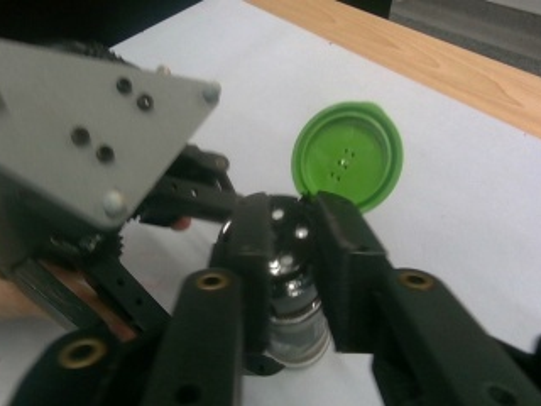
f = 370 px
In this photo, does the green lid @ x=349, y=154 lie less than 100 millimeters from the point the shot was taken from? No.
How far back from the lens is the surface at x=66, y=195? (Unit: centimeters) I'd say 8.8 centimeters.
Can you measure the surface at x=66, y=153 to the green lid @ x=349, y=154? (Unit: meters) Looks like 0.087 meters.
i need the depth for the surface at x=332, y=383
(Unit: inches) 7.4 inches.
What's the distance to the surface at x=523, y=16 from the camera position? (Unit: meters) Looks like 1.395 meters.
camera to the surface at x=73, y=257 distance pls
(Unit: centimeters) 12.5 centimeters from the camera.
